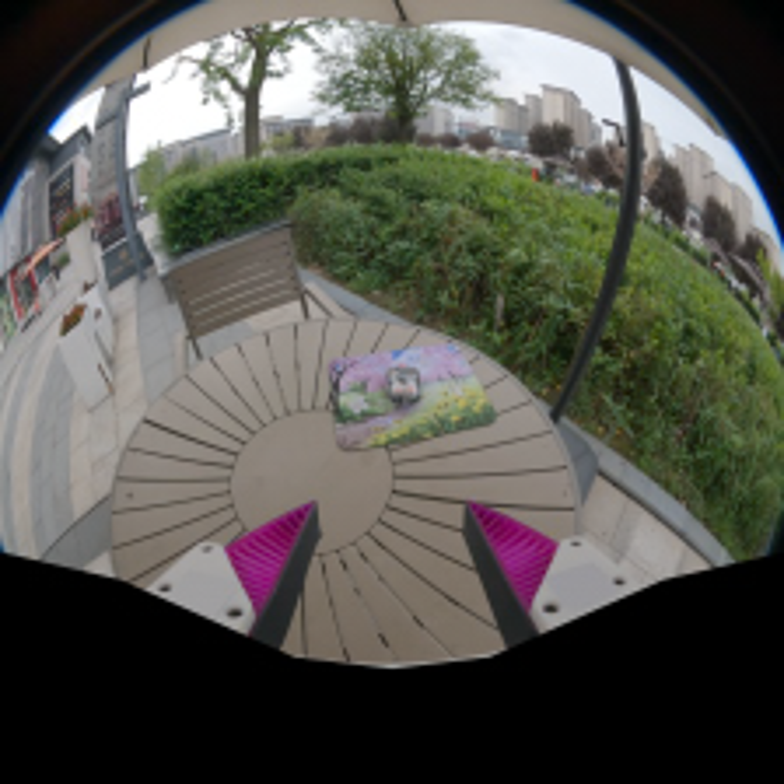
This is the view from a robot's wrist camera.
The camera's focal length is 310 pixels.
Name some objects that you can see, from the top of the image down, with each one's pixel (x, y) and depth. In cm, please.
1. brown slatted chair: [257, 271], 100.7 cm
2. colorful floral mouse pad: [418, 393], 53.2 cm

